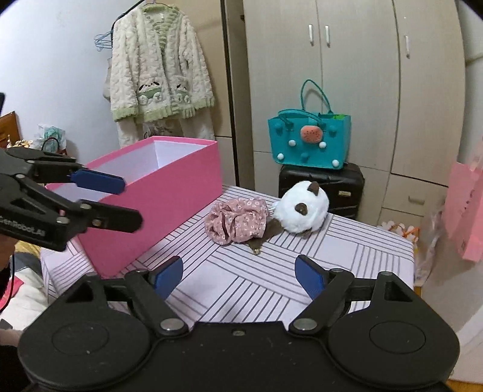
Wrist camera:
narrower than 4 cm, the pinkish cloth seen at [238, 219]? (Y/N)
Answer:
N
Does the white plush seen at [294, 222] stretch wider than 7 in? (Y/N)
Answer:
N
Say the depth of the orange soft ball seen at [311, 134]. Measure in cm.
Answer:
Looks like 76.0 cm.
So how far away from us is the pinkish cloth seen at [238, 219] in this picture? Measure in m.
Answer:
I'd estimate 0.318 m.
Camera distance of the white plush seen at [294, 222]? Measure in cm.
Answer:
Approximately 31.1 cm.
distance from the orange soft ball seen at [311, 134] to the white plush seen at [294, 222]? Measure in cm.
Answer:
~56.8 cm
